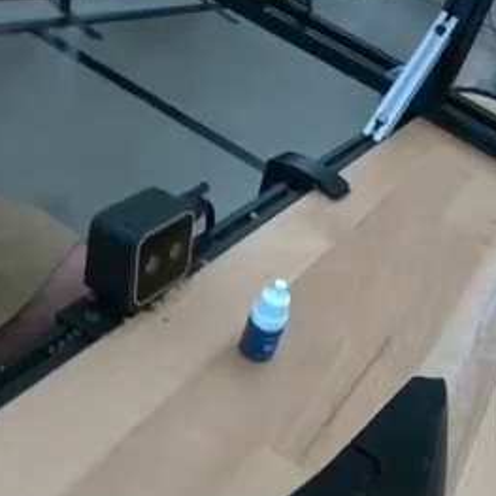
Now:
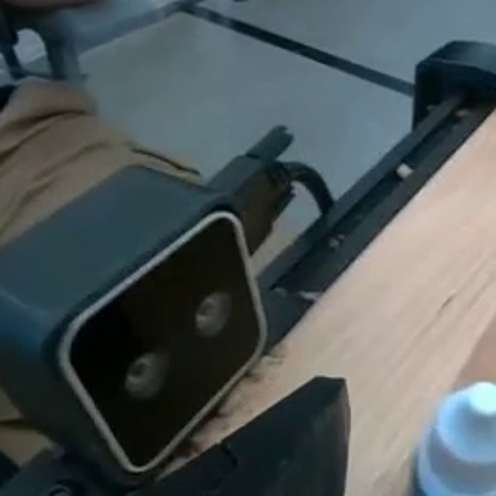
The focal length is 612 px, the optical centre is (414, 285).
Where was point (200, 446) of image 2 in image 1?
[152, 309]
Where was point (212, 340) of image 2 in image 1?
[172, 260]
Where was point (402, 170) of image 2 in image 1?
[252, 215]
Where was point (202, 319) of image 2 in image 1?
[172, 252]
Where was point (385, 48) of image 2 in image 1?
[230, 115]
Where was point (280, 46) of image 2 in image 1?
[127, 89]
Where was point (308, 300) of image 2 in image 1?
[202, 263]
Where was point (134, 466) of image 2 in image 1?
[137, 302]
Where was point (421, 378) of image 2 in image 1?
[251, 302]
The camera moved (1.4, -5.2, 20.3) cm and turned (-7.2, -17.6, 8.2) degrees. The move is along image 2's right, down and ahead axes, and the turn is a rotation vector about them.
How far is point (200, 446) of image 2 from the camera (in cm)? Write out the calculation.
Same point in image 1: (152, 309)
Lens distortion: small
Corrected for the turn = (152, 309) rotated by (7.2, 17.6, -8.2) degrees = (354, 254)
Shift in y = 254 - 446 = -192 px
Pixels from centre = 254 - 285 = -31 px
Depth = (focal length × move down - pixels from centre × move ahead) / shift = (612 × (-5.2) - (-31) × 20.3) / (-192) = (-3182.4 - (-629.3)) / (-192) = -2553.1 / (-192) = 13.3 cm
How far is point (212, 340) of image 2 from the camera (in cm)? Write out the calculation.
Same point in image 1: (172, 260)
Lens distortion: small
Corrected for the turn = (172, 260) rotated by (7.2, 17.6, -8.2) degrees = (363, 206)
Shift in x = 363 - 212 = 151 px
Pixels from centre = 363 - 414 = -51 px
Depth = (focal length × move right - pixels from centre × move ahead) / shift = (612 × 1.4 - (-51) × 20.3) / 151 = (856.8 - (-1035.3)) / 151 = 1892.1 / 151 = 12.5 cm
